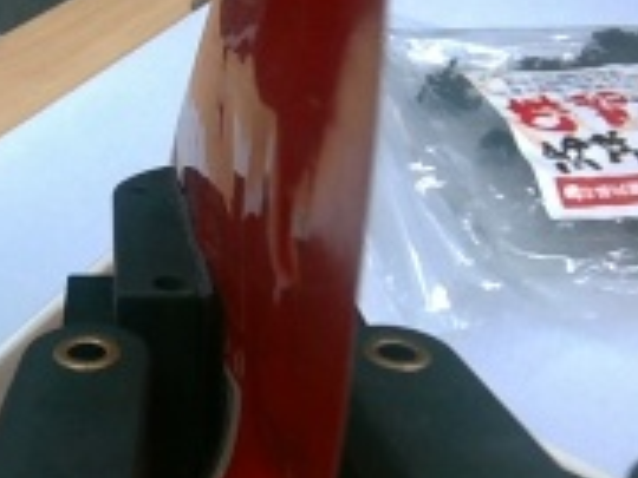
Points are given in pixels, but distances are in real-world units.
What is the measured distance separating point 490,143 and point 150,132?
0.139 metres

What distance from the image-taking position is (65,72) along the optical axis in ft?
1.299

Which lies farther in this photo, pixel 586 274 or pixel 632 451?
pixel 586 274

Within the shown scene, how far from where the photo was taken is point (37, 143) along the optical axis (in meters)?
0.320

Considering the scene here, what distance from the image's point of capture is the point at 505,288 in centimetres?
29.2

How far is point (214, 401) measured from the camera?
0.293 ft

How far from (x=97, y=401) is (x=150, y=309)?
1.9 cm

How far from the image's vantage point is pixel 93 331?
0.078 metres

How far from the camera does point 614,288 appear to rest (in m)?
0.298

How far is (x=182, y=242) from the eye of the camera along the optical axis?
0.099 metres

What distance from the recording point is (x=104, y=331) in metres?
0.079

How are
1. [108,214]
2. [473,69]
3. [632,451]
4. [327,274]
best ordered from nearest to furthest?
[327,274] < [632,451] < [108,214] < [473,69]

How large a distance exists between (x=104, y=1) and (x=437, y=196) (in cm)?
25.7

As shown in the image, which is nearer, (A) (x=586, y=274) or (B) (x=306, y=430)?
(B) (x=306, y=430)

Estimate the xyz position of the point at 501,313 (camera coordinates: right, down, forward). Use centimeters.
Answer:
(6.0, 2.6, 28.2)

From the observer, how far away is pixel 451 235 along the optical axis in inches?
12.20

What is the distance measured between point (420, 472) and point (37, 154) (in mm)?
285

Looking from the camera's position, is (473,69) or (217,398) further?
(473,69)

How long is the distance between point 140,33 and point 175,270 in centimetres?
37.1

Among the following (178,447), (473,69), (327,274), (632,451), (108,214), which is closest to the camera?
(327,274)

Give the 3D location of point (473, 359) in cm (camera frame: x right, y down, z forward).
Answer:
(4.8, 3.9, 26.5)

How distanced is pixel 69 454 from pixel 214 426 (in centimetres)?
3.0

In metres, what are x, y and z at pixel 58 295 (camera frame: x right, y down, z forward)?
(-0.090, 0.020, 0.256)
